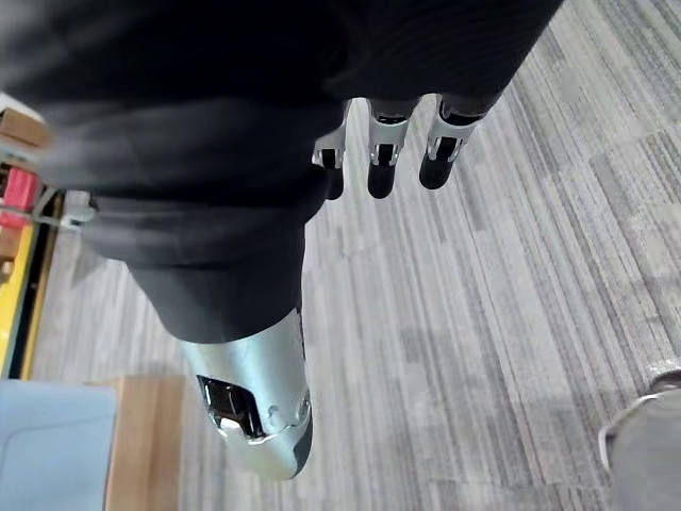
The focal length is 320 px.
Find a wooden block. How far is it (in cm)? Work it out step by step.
Location: (147, 437)
Edges: (113, 442), (179, 445)
Size in the image = sqrt((179 - 113)^2 + (445 - 442)^2) = 66 px
Actual size ≈ 18.9 cm
Depth = focal length * actual size / size in the image = 320 * 18.9 / 66 = 91.6 cm
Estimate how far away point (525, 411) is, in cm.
50.1
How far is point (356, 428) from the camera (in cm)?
66.2
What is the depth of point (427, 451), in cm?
57.0
